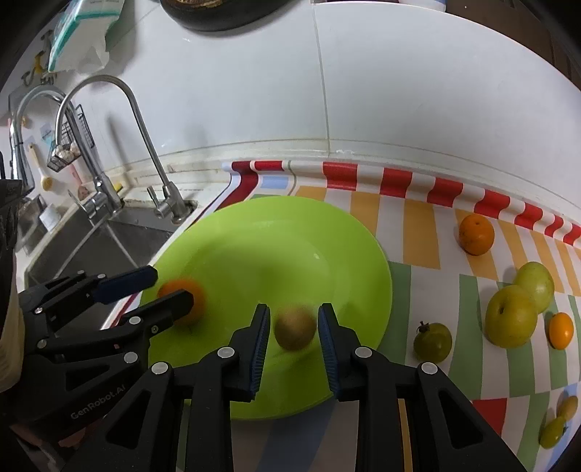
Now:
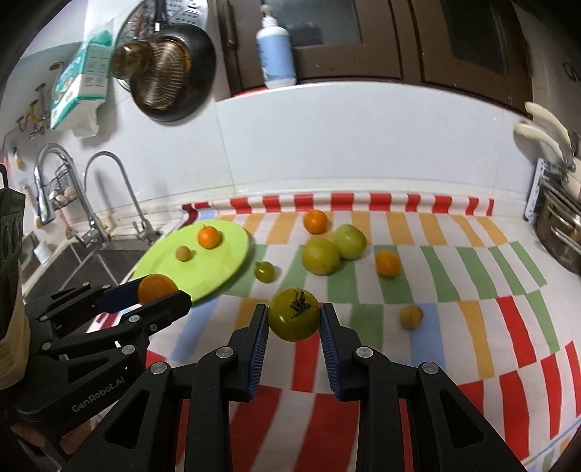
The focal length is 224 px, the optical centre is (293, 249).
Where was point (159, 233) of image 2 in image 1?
[190, 204]
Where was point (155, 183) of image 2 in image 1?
[189, 128]
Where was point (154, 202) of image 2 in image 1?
[186, 155]
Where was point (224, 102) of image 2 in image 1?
[331, 6]
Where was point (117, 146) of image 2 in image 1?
[134, 78]
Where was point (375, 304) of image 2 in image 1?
[544, 391]
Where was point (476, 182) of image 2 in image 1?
out of view
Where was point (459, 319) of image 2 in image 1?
out of view
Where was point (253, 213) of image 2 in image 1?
[357, 190]
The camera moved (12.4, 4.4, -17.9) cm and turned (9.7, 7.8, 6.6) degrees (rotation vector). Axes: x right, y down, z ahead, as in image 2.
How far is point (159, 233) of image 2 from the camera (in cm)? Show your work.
In image 1: (190, 204)
Lens distortion: too large to triangulate
Depth by eye: about 49.2 cm
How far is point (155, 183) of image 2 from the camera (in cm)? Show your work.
In image 1: (189, 128)
Lens distortion: too large to triangulate
Depth by eye: about 48.8 cm
